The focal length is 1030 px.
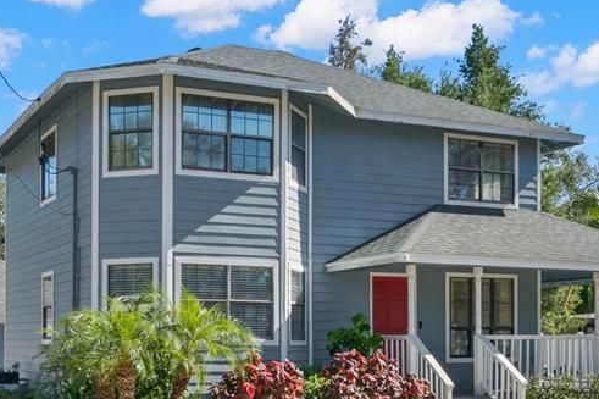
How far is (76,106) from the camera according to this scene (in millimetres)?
16812

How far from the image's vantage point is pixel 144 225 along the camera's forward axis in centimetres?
1542

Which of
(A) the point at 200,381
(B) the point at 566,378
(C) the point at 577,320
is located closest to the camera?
(A) the point at 200,381

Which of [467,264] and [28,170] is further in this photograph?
[28,170]

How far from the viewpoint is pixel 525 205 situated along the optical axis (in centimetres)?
1981

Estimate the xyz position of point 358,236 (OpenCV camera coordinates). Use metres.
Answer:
(1.00, 0.63, 17.66)

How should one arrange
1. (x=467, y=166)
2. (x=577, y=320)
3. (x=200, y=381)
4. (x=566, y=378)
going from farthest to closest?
(x=577, y=320) > (x=467, y=166) > (x=566, y=378) > (x=200, y=381)

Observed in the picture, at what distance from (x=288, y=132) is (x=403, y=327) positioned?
4112 millimetres

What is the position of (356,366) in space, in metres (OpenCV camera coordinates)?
(0.81, 2.37, 14.63)

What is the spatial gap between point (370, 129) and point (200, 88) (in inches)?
145

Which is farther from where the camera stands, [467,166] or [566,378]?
[467,166]

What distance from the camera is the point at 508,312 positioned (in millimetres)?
18830

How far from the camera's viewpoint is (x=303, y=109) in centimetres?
1713

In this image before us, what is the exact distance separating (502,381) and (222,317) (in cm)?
507

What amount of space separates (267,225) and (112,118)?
113 inches

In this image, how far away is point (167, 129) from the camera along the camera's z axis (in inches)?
607

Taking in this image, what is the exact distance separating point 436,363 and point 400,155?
439cm

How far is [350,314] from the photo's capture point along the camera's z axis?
1737cm

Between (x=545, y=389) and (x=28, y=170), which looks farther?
(x=28, y=170)

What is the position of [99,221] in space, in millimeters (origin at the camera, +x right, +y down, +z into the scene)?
(-3012, 332, 15669)

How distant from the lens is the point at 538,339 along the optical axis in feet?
55.0

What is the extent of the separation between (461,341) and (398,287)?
1.54 m

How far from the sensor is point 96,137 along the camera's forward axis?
51.8ft
